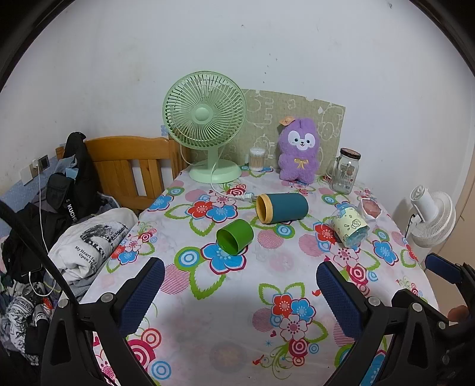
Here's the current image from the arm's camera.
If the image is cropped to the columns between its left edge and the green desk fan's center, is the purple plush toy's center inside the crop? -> no
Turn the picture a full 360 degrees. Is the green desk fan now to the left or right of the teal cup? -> left
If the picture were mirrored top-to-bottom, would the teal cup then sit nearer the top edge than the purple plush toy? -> yes
